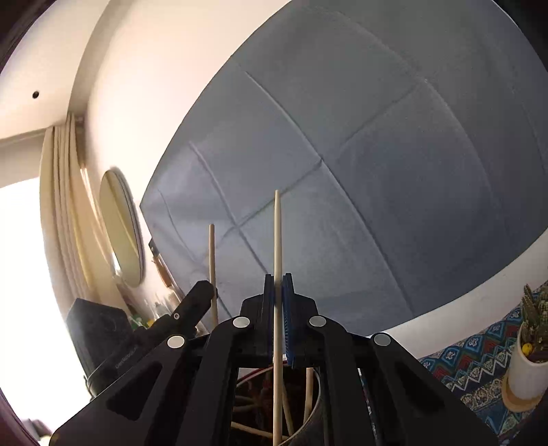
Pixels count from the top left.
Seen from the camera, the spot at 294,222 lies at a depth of 34.7 cm.
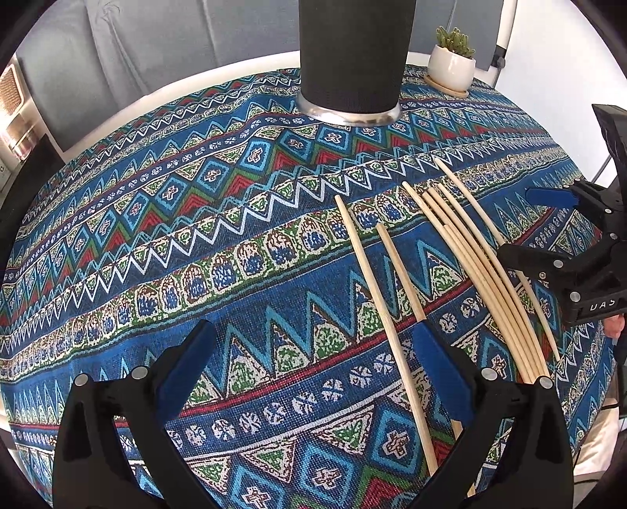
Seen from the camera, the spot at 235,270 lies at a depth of 13.0 cm.
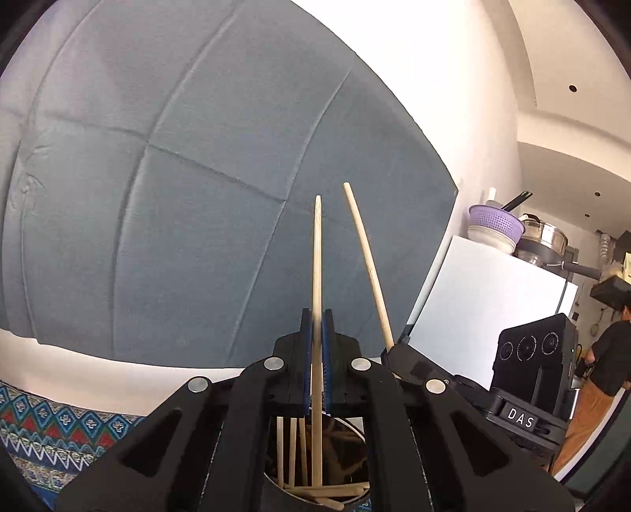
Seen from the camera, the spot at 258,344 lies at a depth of 40.5 cm.
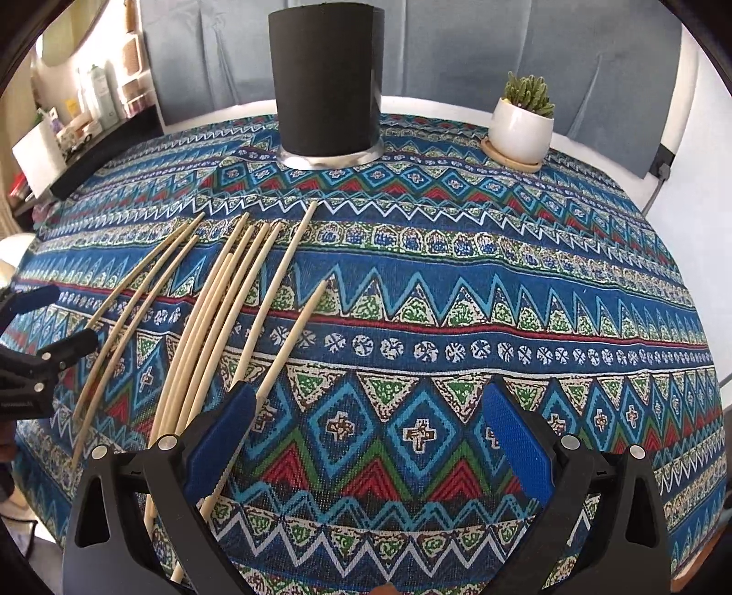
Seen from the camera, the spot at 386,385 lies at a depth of 12.7 cm.
